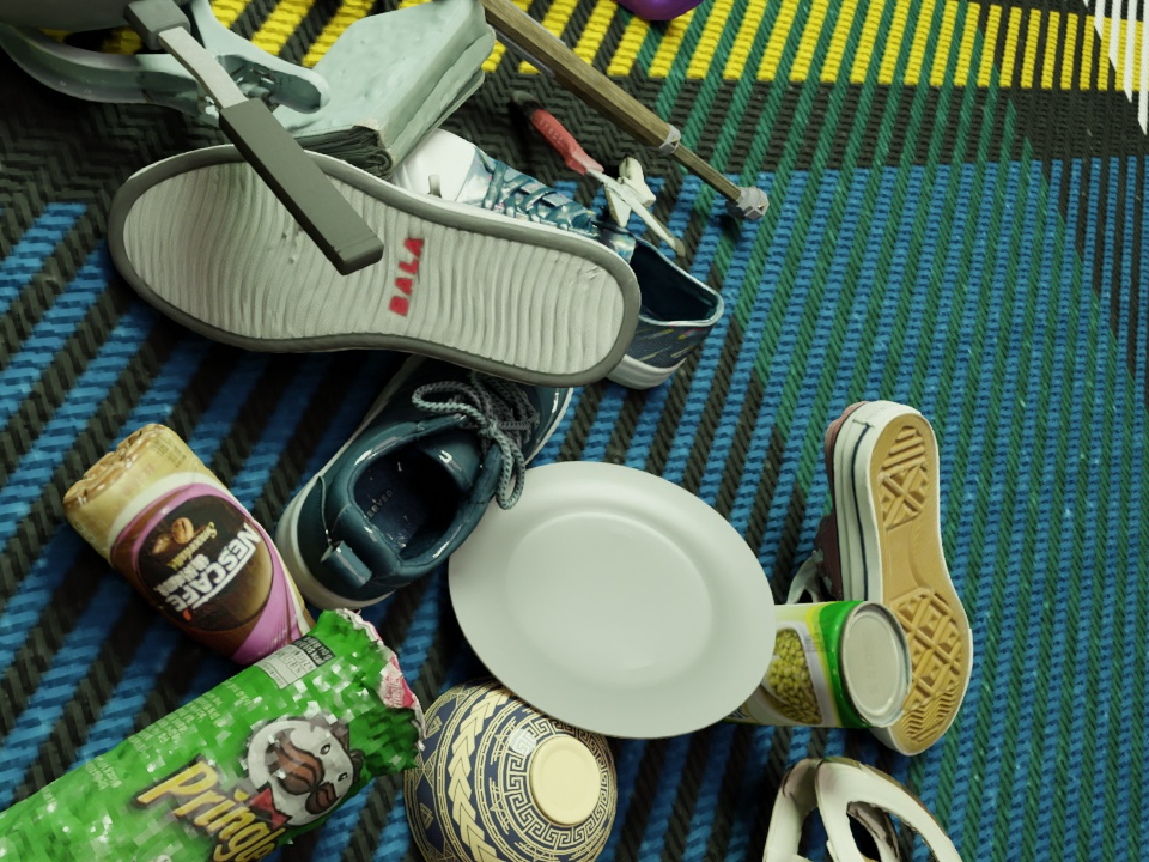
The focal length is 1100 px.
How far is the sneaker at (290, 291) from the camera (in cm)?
56.6
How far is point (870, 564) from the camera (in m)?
0.66
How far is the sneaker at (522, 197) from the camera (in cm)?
65.6
